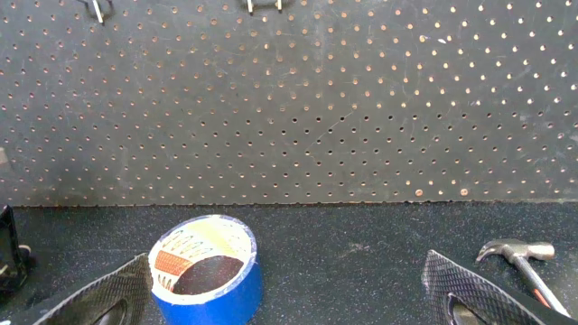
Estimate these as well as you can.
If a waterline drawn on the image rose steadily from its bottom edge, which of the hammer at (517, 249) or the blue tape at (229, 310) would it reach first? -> the blue tape
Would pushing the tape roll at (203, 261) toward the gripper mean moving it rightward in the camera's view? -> yes
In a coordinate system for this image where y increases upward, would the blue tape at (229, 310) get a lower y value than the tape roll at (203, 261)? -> yes
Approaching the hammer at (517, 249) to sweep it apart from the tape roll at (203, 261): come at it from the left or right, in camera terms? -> left
